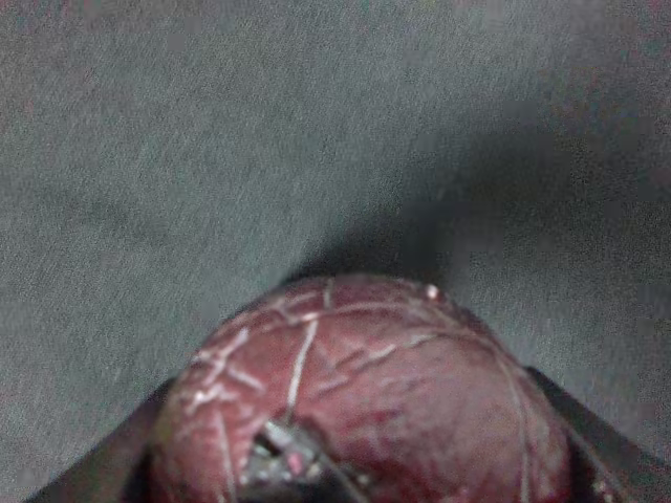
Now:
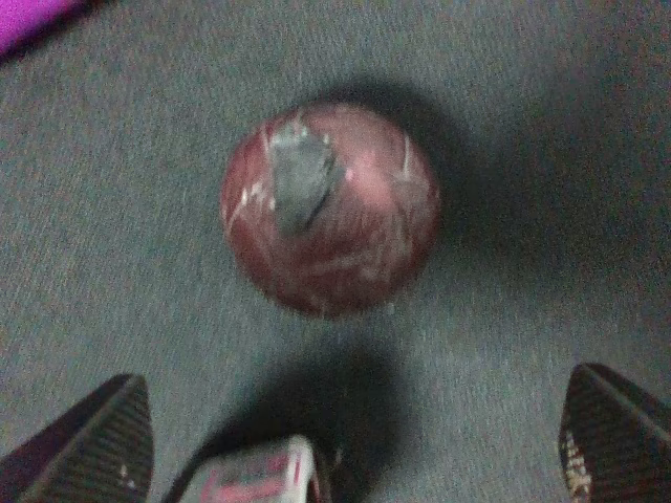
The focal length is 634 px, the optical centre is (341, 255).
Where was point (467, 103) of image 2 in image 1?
[521, 47]
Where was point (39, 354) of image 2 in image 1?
[172, 192]
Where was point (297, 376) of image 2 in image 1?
[364, 238]
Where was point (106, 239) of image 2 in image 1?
[235, 112]
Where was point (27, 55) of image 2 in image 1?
out of view
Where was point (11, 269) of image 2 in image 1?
[160, 124]
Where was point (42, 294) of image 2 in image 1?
[181, 147]
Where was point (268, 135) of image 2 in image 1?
moved
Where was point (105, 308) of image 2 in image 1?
[227, 164]
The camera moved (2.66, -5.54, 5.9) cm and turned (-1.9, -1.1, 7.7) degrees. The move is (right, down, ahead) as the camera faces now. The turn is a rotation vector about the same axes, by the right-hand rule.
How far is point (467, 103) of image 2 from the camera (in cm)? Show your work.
Match in image 1: (521, 47)
Lens distortion: small
With the camera's turn undone = (521, 47) rotated by (1.9, 1.1, -7.7) degrees = (505, -1)
Shift in y = -1 - 103 = -104 px
Pixels from centre = -1 - 255 = -256 px
Depth = (focal length · move down - pixels from centre · move ahead) / shift = (634 · (-5.54) - (-256) · 5.9) / (-104) = (-3512.36 - (-1510.4)) / (-104) = -2001.96 / (-104) = 19.2 cm
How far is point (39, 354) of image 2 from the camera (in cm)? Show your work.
Match in image 1: (172, 192)
Lens distortion: small
With the camera's turn undone = (172, 192) rotated by (1.9, 1.1, -7.7) degrees = (176, 194)
Shift in y = 194 - 354 = -160 px
Pixels from centre = 194 - 255 = -61 px
Depth = (focal length · move down - pixels from centre · move ahead) / shift = (634 · (-5.54) - (-61) · 5.9) / (-160) = (-3512.36 - (-359.9)) / (-160) = -3152.46 / (-160) = 19.7 cm
